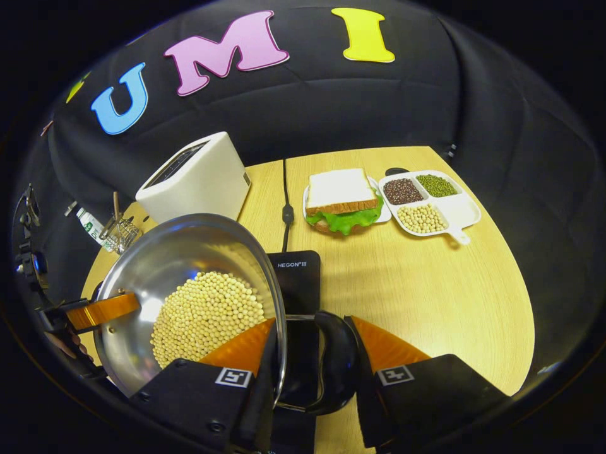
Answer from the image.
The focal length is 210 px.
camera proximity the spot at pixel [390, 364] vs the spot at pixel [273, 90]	the spot at pixel [390, 364]
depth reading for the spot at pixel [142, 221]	52.3 cm
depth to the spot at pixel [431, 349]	14.7 cm
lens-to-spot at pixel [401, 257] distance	24.5 cm
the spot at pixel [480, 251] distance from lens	20.7 cm
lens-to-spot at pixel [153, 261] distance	20.9 cm
